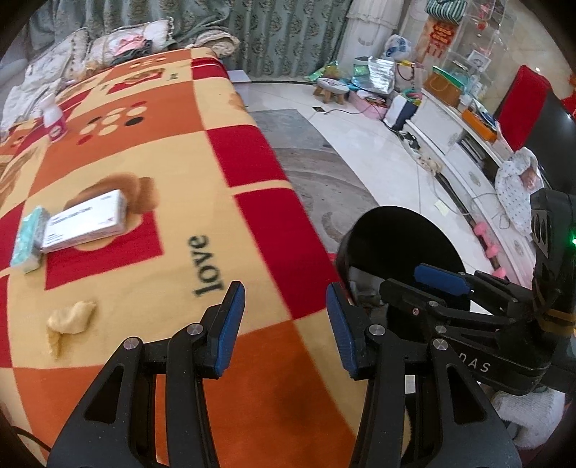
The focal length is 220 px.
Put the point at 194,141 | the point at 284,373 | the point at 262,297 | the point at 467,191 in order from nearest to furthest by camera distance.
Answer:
the point at 284,373, the point at 262,297, the point at 194,141, the point at 467,191

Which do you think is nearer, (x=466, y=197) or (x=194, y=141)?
(x=194, y=141)

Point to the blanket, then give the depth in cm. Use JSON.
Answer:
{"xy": [144, 173], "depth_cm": 21.4}

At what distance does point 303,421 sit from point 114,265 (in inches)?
7.90

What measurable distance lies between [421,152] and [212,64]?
1.452m

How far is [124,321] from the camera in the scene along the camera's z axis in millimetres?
133

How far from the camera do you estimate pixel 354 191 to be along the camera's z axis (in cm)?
96.5

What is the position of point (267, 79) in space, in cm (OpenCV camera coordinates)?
(-16.2, -142.2, 165.7)

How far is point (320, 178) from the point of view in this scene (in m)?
0.974

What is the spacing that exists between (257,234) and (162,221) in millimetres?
92

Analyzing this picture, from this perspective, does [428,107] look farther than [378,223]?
Yes

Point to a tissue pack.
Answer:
(29,238)

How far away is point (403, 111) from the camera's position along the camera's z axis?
1.325 metres

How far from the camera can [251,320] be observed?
0.156 meters

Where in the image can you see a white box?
[86, 220]

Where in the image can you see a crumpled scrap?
[68, 320]

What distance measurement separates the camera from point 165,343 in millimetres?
71

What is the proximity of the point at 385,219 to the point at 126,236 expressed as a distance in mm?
306

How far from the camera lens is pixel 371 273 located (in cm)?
38.0

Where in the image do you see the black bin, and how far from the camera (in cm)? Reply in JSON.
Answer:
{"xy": [400, 230], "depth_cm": 29.7}

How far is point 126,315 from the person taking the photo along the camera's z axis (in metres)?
0.136

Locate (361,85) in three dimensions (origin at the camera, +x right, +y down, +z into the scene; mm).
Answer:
(648, -1279, 1493)

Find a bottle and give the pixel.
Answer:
(54,121)
